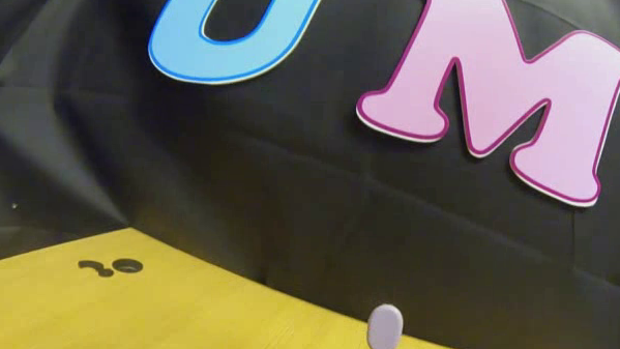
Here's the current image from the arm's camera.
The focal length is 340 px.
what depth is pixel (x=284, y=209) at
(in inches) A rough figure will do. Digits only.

19

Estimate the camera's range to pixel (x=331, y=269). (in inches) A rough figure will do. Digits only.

19

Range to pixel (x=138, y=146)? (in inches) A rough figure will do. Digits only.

21

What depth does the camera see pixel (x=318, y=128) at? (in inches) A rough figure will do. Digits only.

17

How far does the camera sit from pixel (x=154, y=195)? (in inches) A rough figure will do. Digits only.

22

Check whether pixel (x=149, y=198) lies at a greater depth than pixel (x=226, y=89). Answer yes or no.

Yes.

